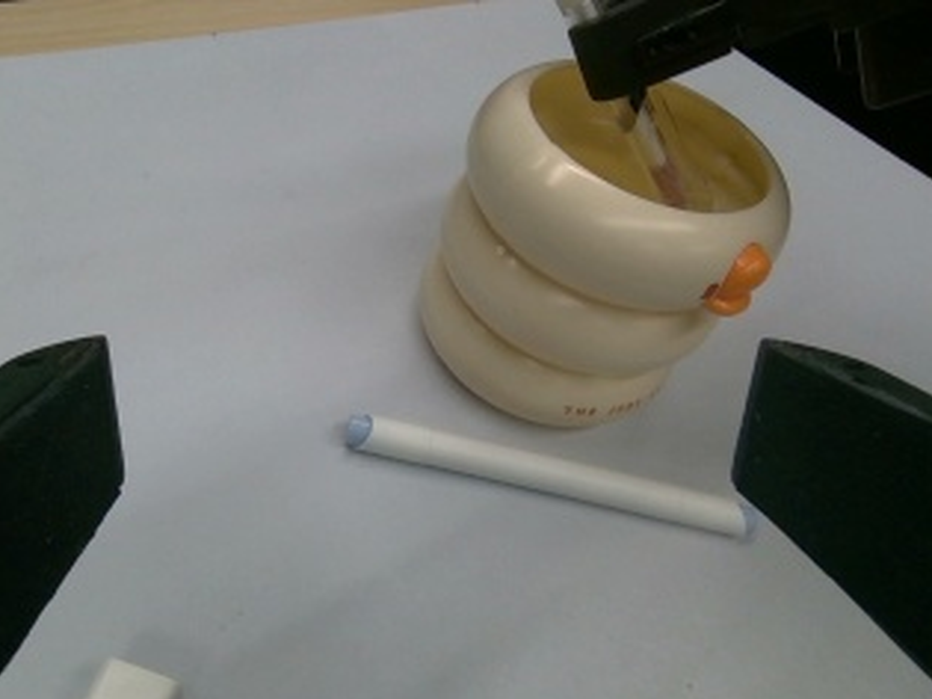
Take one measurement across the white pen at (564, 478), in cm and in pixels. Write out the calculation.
True size ≈ 14.1 cm
Edge pixels: (348, 429), (747, 520)
Size in pixels = √((747 − 348)² + (520 − 429)²) = 409 px
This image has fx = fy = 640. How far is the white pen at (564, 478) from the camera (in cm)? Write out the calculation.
Distance = focal length × true size ÷ size in pixels = 640 × 14.1 ÷ 409 = 22.1 cm
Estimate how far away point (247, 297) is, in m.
0.25
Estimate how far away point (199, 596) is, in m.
0.18
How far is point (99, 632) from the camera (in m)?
0.17
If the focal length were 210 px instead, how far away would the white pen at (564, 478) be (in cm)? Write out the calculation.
Distance = focal length × true size ÷ size in pixels = 210 × 14.1 ÷ 409 = 7.2 cm
